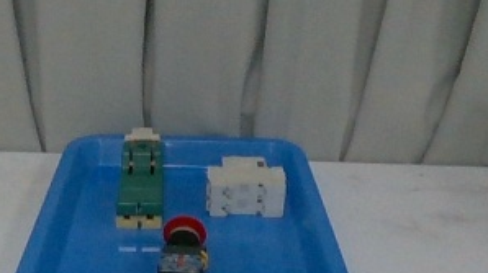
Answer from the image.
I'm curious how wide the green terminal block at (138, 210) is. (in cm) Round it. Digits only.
4
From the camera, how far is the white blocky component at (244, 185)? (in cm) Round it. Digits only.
63
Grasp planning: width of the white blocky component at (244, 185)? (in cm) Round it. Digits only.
8
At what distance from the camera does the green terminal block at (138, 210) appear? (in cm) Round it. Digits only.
61
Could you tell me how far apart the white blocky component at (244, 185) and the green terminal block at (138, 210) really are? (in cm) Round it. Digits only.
11
